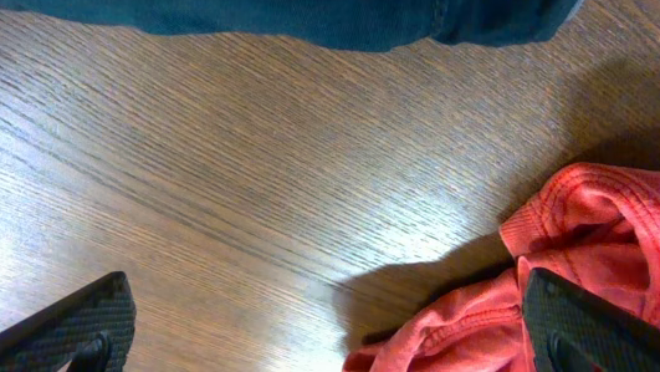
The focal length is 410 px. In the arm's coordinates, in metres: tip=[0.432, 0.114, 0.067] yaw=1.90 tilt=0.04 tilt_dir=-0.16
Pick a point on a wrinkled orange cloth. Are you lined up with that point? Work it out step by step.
Wrinkled orange cloth: at (622, 228)
Going straight down, the gripper lands at: (333, 144)
Gap right in the image ~ 0.115 m
Gap up in the image ~ -0.026 m
Image right, in the arm's axes = (cos(yaw), sin(yaw)) = (cos(1.90), sin(1.90)) = (-0.323, 0.946)
Image up, in the arm's axes = (-sin(yaw), cos(yaw)) = (-0.946, -0.323)
Move = gap right * image right + gap up * image up = 0.115 * (-0.323, 0.946) + (-0.026) * (-0.946, -0.323) = (-0.013, 0.117) m
Goal = tip + move = (0.432, 0.114) + (-0.013, 0.117) = (0.419, 0.231) m
Length of the move = sqrt((-0.013)**2 + 0.117**2) = 0.118 m
Lined up (within 0.02 m)? 0.118 >= 0.02, so no
